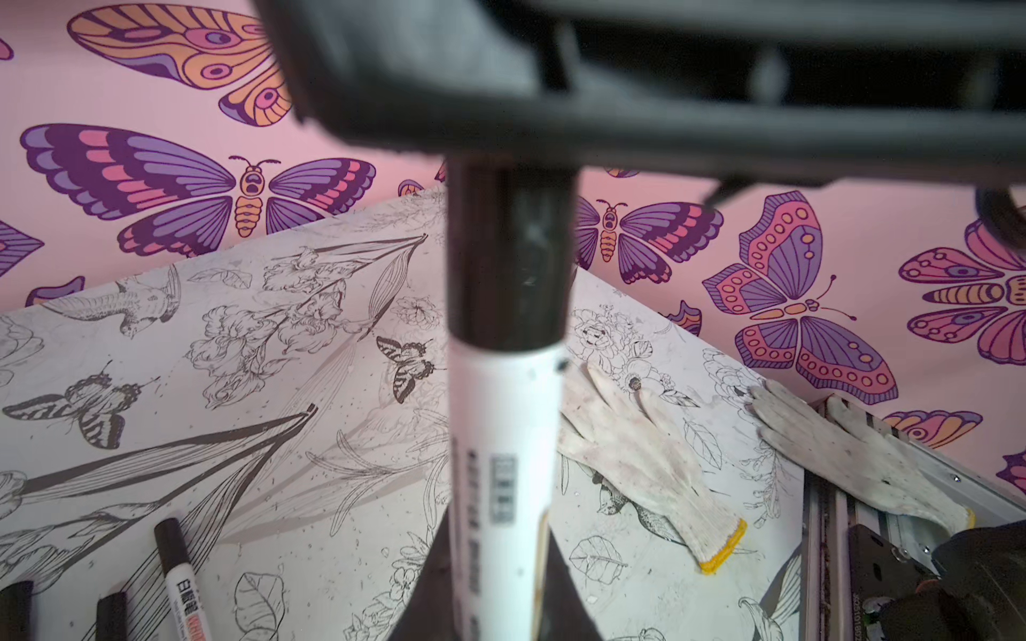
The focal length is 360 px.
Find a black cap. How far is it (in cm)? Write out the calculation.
Pixel: (172, 548)
Edge pixels: (165, 519), (176, 566)
Size in pixels = sqrt((176 - 165)**2 + (566 - 519)**2) = 48 px
Real size ~ 3.1 cm
Depth = focal length * real size / size in pixels = 360 * 3.1 / 48 = 23.2 cm
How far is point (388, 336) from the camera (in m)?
0.428
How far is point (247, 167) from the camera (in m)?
0.468
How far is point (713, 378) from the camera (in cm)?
49.3
